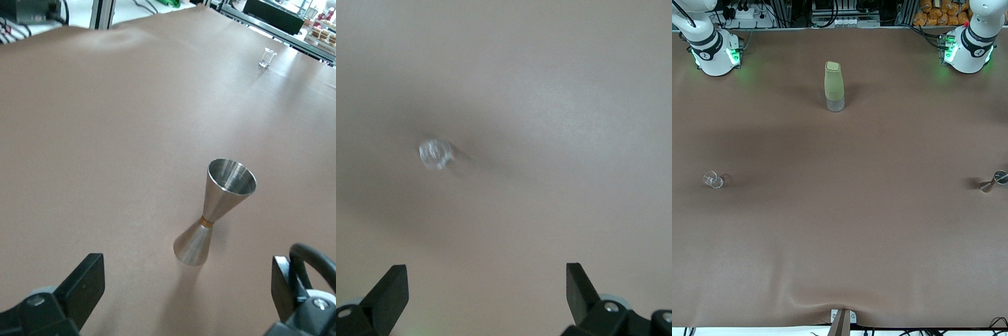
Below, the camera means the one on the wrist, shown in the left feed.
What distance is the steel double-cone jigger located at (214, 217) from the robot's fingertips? about 117 millimeters
